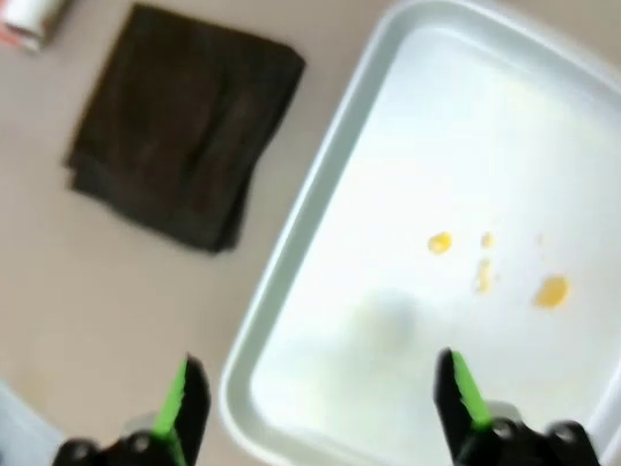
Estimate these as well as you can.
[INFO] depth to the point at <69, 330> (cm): 32.1
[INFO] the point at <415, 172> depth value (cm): 28.2
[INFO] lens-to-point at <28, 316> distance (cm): 32.8
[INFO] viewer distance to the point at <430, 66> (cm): 28.0
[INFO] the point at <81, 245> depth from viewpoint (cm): 31.8
